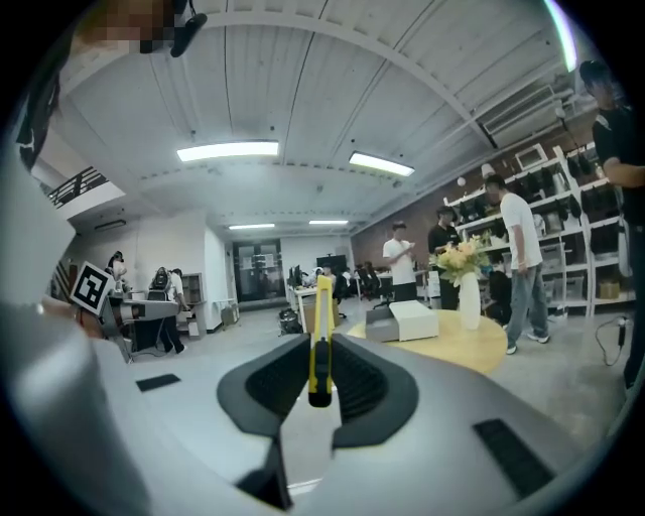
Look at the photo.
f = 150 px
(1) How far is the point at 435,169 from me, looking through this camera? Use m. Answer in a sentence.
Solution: I'd estimate 2.73m.
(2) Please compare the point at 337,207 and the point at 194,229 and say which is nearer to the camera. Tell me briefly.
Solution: the point at 194,229
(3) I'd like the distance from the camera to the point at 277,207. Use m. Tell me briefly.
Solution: Somewhere near 3.94m.
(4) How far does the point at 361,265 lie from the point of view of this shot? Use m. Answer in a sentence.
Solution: I'd say 4.97m.
